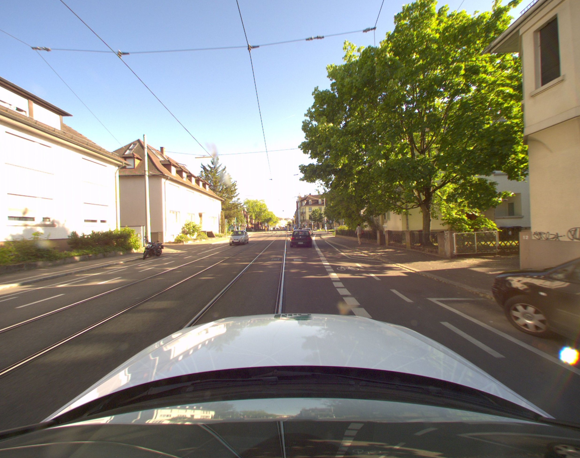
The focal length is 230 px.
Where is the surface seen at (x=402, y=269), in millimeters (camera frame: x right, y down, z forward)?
(4108, 1451, 8326)

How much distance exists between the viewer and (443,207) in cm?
1546

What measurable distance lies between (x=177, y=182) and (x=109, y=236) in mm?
15219

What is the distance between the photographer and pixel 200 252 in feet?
54.7

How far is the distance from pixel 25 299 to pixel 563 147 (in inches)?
556

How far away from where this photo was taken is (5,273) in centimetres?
918

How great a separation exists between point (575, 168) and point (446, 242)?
4.91 metres

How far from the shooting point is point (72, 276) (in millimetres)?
8882

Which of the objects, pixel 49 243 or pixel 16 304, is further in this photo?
pixel 49 243

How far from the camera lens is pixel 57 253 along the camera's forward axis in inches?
456

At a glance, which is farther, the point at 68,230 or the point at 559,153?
the point at 68,230

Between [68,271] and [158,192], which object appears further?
[158,192]

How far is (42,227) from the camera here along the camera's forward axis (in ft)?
41.1

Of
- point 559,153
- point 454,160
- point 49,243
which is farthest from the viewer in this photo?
point 49,243

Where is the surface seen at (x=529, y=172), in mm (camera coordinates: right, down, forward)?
(6872, -1595, 6520)

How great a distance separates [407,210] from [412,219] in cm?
363

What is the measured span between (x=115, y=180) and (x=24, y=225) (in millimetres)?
7127

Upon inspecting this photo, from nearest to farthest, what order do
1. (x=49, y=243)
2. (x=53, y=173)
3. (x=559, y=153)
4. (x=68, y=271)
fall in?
(x=559, y=153) < (x=68, y=271) < (x=49, y=243) < (x=53, y=173)

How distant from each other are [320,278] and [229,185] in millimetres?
46658

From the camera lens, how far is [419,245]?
12262mm

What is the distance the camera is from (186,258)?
13.2m

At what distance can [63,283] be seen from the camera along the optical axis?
7.77 meters

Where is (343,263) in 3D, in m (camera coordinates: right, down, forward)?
(2.32, 1.45, 9.78)
